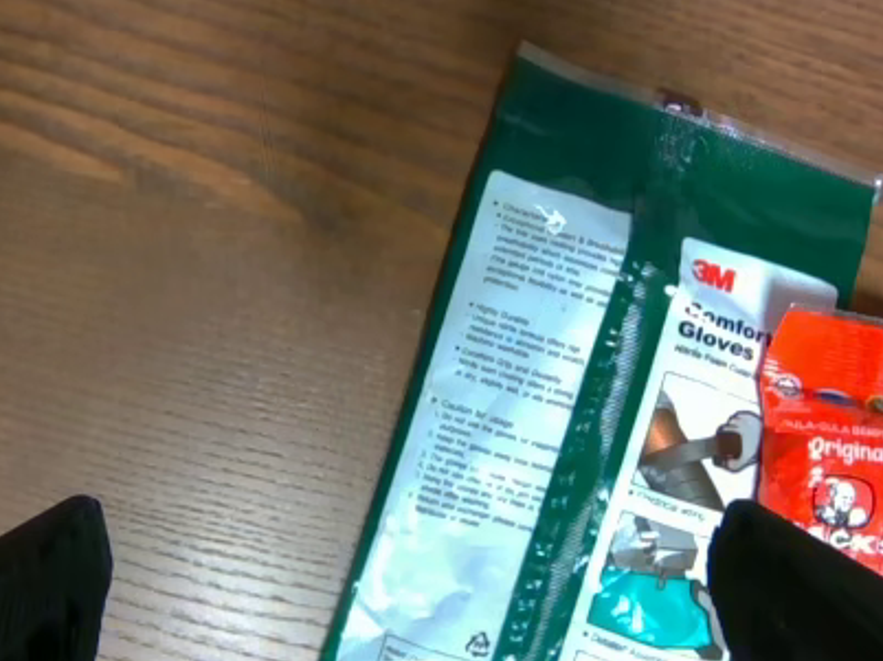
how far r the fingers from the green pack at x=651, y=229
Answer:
about 18.1 cm
